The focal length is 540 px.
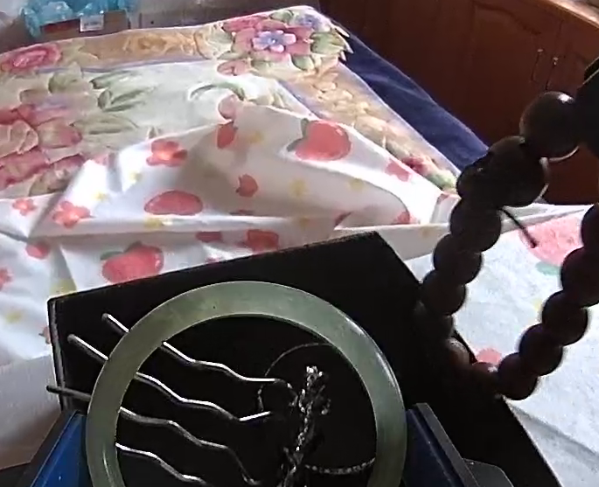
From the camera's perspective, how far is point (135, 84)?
1.017m

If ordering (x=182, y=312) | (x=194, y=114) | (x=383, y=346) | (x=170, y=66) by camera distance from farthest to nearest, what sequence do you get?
1. (x=170, y=66)
2. (x=194, y=114)
3. (x=383, y=346)
4. (x=182, y=312)

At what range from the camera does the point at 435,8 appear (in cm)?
159.6

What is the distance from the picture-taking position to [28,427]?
0.185 m

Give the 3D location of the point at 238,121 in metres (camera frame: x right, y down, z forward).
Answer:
(-0.092, -0.187, 0.808)

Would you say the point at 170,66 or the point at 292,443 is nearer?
the point at 292,443

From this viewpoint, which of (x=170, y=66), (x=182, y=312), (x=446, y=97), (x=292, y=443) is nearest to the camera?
(x=182, y=312)

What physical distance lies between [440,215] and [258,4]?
1.652 metres

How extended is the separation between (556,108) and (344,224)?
1.897 feet

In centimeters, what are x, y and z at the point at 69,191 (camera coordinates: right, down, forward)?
(-32.0, -7.6, 70.4)

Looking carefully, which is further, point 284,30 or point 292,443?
point 284,30

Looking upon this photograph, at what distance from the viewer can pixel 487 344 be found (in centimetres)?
25.0

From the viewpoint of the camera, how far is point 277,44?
1.214 metres

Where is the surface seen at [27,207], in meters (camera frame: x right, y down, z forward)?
(-0.377, -0.054, 0.682)

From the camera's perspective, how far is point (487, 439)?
0.529 ft

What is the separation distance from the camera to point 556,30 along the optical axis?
4.057 ft

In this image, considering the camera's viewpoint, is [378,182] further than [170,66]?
No

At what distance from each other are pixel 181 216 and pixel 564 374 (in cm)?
56.1

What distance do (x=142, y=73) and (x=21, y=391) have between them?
0.979 m

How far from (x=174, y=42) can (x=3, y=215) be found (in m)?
0.667

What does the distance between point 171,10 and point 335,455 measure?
1962mm

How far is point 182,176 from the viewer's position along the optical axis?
0.795 meters

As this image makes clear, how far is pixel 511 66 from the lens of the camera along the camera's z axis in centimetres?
140.8
